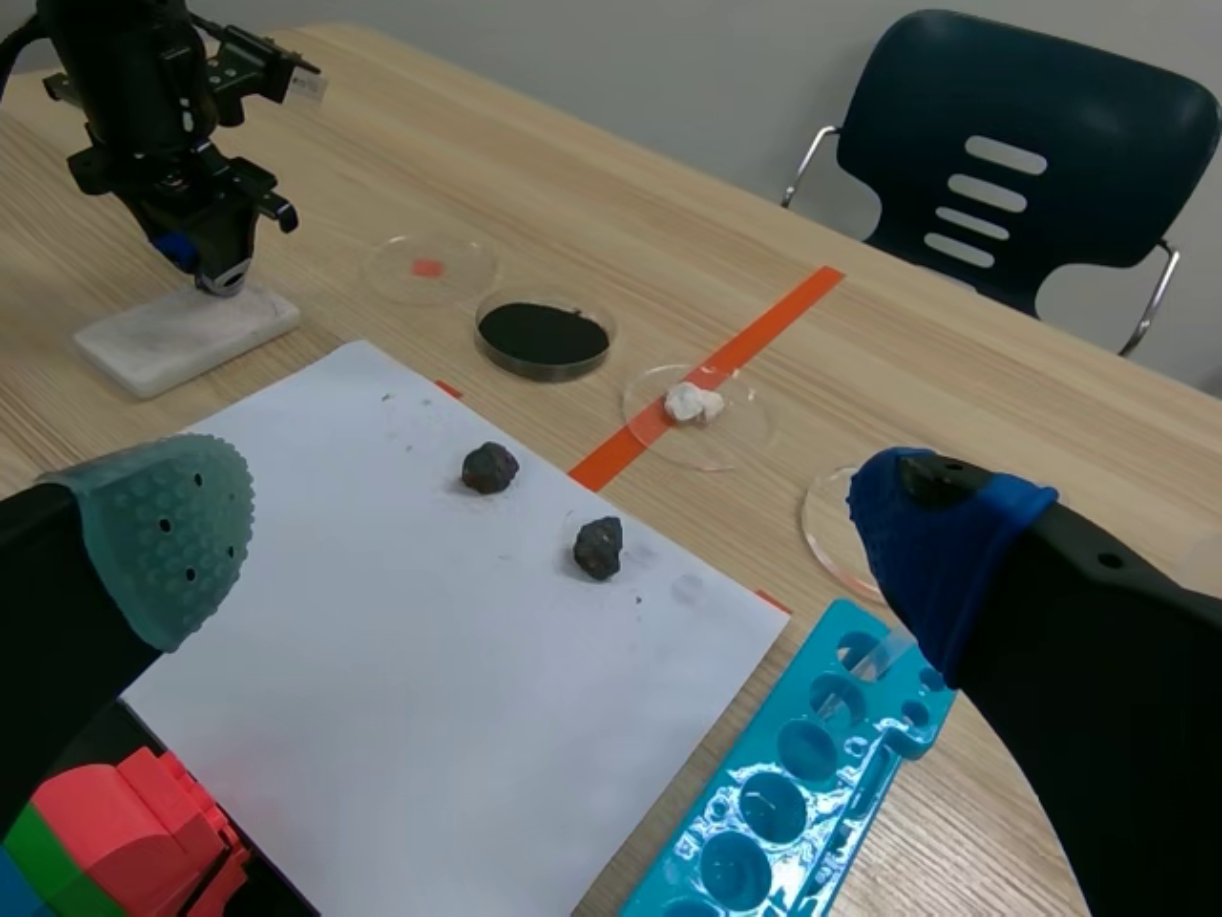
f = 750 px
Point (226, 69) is 14 cm above the tabletop.
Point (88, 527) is 22 cm above the tabletop.
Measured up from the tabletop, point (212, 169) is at 10 cm.
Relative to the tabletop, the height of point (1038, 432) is 0 cm.
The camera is 29 cm above the tabletop.
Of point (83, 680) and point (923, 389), point (923, 389) is lower.
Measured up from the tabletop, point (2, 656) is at 22 cm.
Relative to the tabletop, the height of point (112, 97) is 14 cm.
